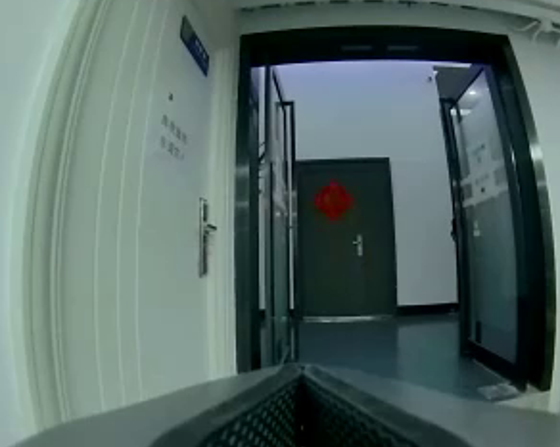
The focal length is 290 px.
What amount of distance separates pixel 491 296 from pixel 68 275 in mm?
2347

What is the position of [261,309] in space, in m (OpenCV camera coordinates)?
(-0.108, 0.500, 1.639)

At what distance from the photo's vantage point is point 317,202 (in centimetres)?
421.2

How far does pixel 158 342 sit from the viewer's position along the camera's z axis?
0.836 meters

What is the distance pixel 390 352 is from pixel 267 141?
2.101 m

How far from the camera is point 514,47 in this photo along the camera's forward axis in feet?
4.885

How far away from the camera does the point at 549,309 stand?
4.189ft

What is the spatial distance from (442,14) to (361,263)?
3.141m

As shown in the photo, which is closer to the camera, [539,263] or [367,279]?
[539,263]

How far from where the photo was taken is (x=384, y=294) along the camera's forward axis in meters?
3.852

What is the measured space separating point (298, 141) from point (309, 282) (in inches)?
85.32

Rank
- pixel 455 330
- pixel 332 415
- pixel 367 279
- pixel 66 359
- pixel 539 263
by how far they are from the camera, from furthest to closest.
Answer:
pixel 367 279 → pixel 455 330 → pixel 539 263 → pixel 66 359 → pixel 332 415

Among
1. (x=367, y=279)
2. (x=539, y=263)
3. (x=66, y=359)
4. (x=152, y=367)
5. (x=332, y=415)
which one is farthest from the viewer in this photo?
(x=367, y=279)

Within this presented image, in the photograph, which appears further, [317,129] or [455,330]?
[317,129]

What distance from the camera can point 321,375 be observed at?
99 millimetres

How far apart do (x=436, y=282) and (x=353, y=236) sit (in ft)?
4.463

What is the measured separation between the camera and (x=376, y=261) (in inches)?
154.91

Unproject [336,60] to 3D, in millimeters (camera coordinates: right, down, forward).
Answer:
(409, -1208, 1939)

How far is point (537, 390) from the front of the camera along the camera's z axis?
1.225 meters

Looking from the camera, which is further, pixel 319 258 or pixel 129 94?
pixel 319 258

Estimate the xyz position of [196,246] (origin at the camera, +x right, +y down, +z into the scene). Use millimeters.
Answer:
(-346, 96, 1179)

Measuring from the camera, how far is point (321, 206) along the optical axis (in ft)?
13.761

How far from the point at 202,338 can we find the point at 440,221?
3.793m
